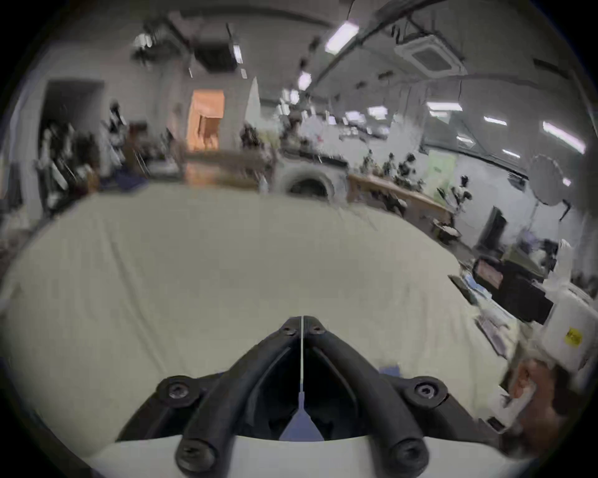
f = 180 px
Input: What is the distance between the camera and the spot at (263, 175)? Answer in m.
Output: 1.522 metres, roughly.
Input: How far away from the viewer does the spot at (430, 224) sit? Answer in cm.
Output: Maybe 387.7 centimetres.
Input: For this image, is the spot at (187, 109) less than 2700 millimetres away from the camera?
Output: no
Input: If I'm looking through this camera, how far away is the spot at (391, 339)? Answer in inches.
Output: That's 10.9 inches.
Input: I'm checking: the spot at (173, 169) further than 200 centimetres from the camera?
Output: yes
